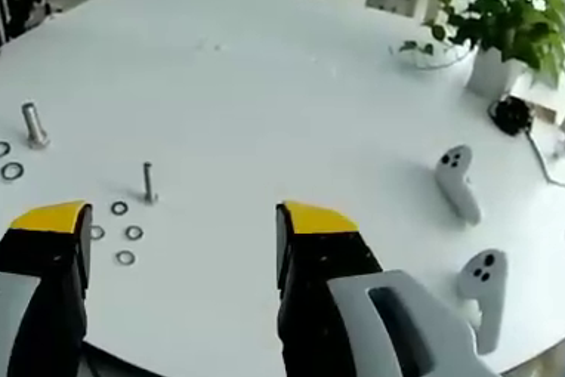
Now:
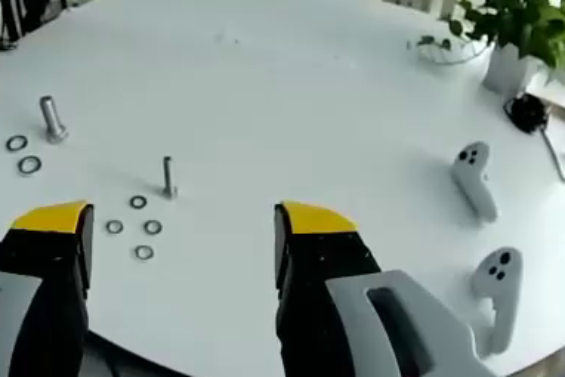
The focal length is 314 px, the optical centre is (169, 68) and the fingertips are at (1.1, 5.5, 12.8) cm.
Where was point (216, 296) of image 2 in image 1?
[200, 300]
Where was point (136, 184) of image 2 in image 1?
[118, 189]
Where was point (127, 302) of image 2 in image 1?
[114, 307]
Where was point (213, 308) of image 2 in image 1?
[198, 312]
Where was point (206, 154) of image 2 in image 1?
[188, 159]
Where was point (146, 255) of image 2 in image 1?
[128, 261]
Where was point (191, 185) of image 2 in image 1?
[173, 191]
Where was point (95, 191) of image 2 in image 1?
[77, 197]
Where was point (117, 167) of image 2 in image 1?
[100, 173]
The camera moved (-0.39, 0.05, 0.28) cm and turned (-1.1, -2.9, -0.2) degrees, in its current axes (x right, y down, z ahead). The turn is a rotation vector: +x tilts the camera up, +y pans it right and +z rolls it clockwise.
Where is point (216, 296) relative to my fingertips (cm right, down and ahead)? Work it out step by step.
Match in image 1: (200, 300)
Lens distortion: too large to triangulate
Estimated depth ≈ 22.5 cm
Right of the camera ≈ 4.2 cm
Down from the camera ≈ 20.6 cm
From the fingertips = (right, down, depth) - fingertips = (4.2, 20.6, 22.5) - (1.1, 5.5, 12.8) = (3.1, 15.1, 9.7) cm
Would the fingertips close on that exact spot? no
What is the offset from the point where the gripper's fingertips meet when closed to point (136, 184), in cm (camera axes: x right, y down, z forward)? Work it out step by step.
Match in image 1: (118, 189)
Lens distortion: small
Corrected for the turn = (118, 189) rotated by (1.1, 2.9, 0.2) degrees = (134, 181)
Disparity in y = 181 - 184 = -3 px, too small to triangulate
Estimated depth ≈ 34.7 cm
Right of the camera ≈ -3.9 cm
Down from the camera ≈ 13.5 cm
From the fingertips = (right, down, depth) - fingertips = (-3.9, 13.5, 34.7) - (1.1, 5.5, 12.8) = (-5.0, 8.0, 21.9) cm
Would the fingertips close on that exact spot? no
